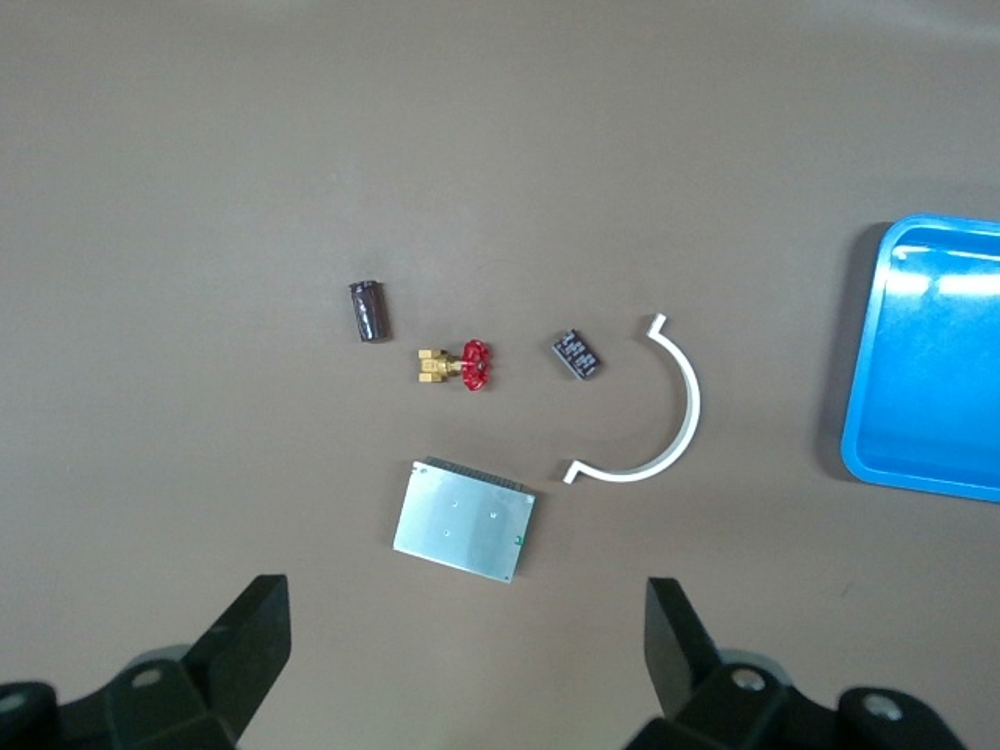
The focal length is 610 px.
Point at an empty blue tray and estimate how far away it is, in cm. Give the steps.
Location: (875, 407)
Opposite edges: (919, 216), (919, 489)
Size in pixels = 489 - 216 = 273 px
Actual size ≈ 26.5 cm
Distance from the camera = focal length · actual size / size in pixels = 610 · 26.5 / 273 = 59.2 cm
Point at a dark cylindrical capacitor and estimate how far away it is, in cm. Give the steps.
Location: (367, 310)
Opposite edges: (365, 282), (377, 342)
Size in pixels = √((377 - 365)² + (342 - 282)²) = 61 px
Actual size ≈ 6.3 cm
Distance from the camera = focal length · actual size / size in pixels = 610 · 6.3 / 61 = 63.0 cm
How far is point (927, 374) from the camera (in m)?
0.608
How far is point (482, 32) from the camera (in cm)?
61.9
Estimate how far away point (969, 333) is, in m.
0.602
